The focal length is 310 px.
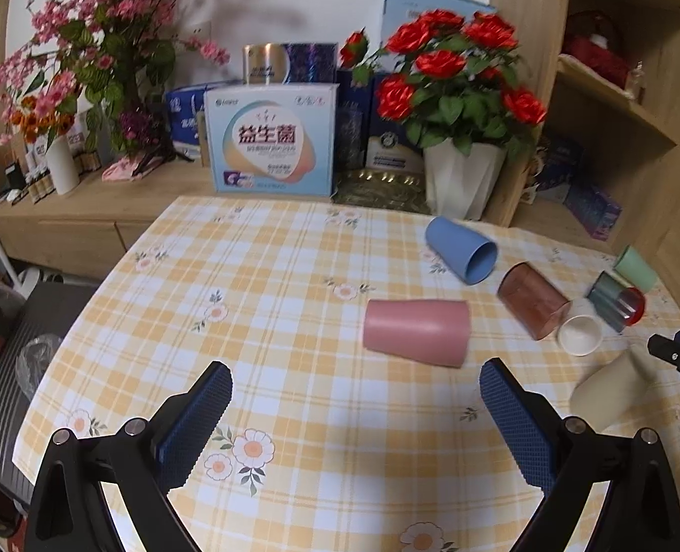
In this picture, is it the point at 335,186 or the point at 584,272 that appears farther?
the point at 335,186

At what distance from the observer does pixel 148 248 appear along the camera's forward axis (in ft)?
1.485

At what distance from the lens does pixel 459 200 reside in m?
0.556

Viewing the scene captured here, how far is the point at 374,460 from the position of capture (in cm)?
24.3

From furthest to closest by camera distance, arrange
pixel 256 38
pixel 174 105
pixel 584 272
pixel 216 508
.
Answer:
pixel 174 105
pixel 256 38
pixel 584 272
pixel 216 508

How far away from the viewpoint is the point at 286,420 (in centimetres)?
26.9

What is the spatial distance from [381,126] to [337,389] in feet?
2.138

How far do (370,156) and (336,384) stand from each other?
636mm

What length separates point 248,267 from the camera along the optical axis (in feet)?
1.407

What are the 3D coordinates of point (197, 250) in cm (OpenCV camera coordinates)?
(-22.7, -4.0, 45.3)

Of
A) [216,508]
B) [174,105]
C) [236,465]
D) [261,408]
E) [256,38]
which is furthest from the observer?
[174,105]

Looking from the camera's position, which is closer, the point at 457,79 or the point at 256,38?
the point at 457,79

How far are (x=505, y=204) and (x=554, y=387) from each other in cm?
37.1

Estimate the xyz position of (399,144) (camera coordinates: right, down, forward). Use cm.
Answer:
(15.1, -34.2, 73.6)

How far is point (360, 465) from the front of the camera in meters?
0.240

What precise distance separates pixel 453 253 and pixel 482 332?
12.0 cm

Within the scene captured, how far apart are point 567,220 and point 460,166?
0.471 metres

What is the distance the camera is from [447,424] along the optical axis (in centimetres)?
27.0

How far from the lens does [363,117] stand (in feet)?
2.211

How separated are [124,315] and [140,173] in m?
0.621

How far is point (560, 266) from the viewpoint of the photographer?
1.579ft

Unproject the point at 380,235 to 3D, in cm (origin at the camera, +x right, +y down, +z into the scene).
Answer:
(6.8, -6.8, 50.8)

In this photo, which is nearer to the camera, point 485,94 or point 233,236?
point 485,94
